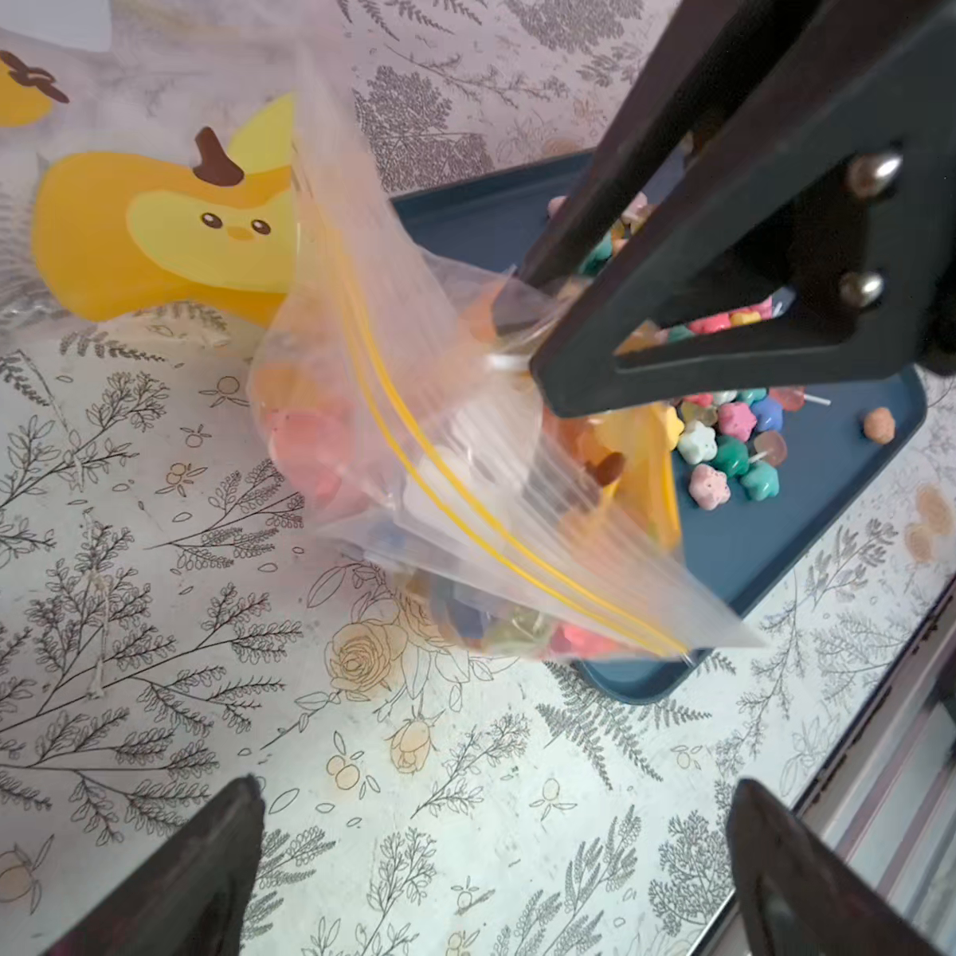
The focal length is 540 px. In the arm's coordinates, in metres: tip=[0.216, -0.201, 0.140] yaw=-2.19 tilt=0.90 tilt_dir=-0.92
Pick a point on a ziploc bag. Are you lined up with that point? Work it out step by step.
Ziploc bag: pixel (92, 197)
Where the gripper would land if it went straight down: (385, 756)
Offset right in the picture ≈ -0.127 m
Offset up in the picture ≈ 0.178 m
Picture right, in the arm's axes = (cos(yaw), sin(yaw)) = (cos(-2.19), sin(-2.19)) = (-0.580, -0.814)
Picture up, in the arm's axes = (-sin(yaw), cos(yaw)) = (0.814, -0.580)
Move = offset right × picture right + offset up × picture up = -0.127 × (-0.580, -0.814) + 0.178 × (0.814, -0.580) = (0.219, 0.000) m
New position = tip + move = (0.216, -0.201) + (0.219, 0.000) = (0.435, -0.201) m
Distance to move = √(0.219² + 0.000²) = 0.219 m
Lined up (within 0.02 m)? 0.219 ≥ 0.02, so no
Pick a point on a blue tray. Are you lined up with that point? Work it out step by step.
Blue tray: pixel (480, 221)
Where the gripper would land if it went straight down: (385, 756)
Offset right in the picture ≈ 0.031 m
Offset up in the picture ≈ 0.260 m
Picture right, in the arm's axes = (cos(yaw), sin(yaw)) = (cos(-2.19), sin(-2.19)) = (-0.580, -0.814)
Picture up, in the arm's axes = (-sin(yaw), cos(yaw)) = (0.814, -0.580)
Move = offset right × picture right + offset up × picture up = 0.031 × (-0.580, -0.814) + 0.260 × (0.814, -0.580) = (0.194, -0.176) m
New position = tip + move = (0.216, -0.201) + (0.194, -0.176) = (0.410, -0.377) m
Distance to move = √(0.194² + (-0.176)²) = 0.262 m
Lined up (within 0.02 m)? 0.262 ≥ 0.02, so no
